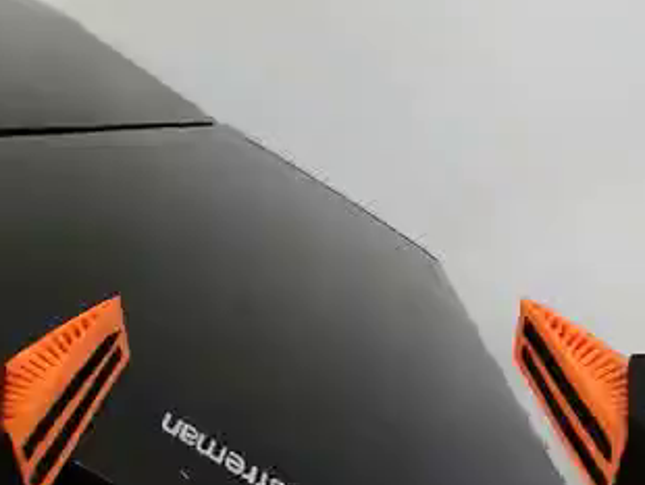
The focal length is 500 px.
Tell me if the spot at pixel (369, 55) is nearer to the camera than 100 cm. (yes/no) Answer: yes
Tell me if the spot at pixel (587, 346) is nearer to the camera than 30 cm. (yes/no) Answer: yes
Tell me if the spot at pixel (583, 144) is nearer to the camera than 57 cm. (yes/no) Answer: no
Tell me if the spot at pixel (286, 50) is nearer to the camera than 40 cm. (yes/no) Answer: no
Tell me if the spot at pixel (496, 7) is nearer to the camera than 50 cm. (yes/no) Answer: no
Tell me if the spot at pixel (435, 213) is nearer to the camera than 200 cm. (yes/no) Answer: yes
